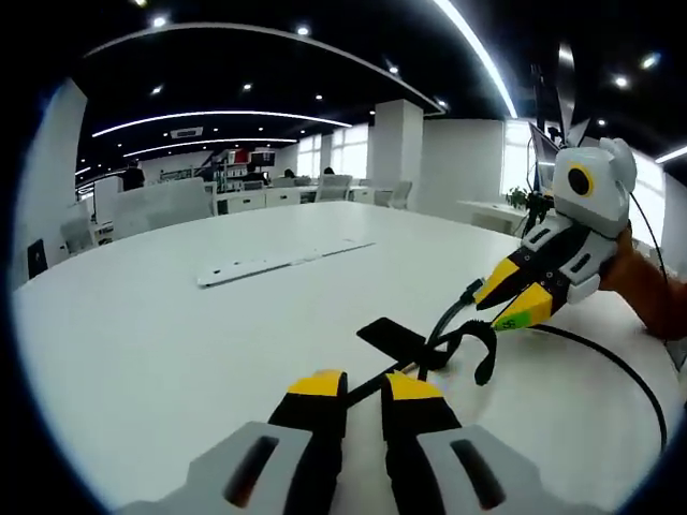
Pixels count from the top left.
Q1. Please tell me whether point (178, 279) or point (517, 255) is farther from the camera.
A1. point (178, 279)

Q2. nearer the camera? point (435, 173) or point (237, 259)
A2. point (237, 259)

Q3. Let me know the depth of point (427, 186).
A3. 198.2 inches

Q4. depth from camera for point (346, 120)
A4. 203.6 inches

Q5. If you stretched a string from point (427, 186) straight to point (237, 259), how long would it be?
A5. 212.4 inches

